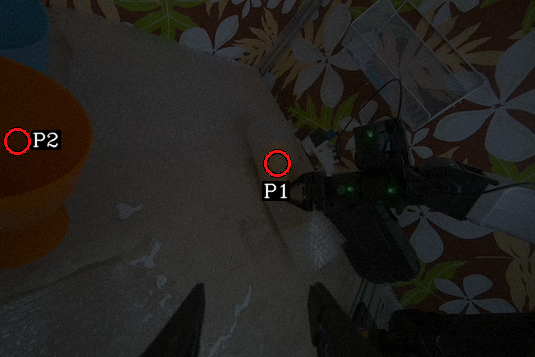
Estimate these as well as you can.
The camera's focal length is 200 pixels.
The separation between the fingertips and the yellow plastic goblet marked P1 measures 0.346 m.
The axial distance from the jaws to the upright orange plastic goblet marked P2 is 0.080 m.
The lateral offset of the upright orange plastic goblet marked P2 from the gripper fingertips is 0.174 m left.
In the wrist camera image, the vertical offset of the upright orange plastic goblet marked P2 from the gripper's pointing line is 0.045 m up.
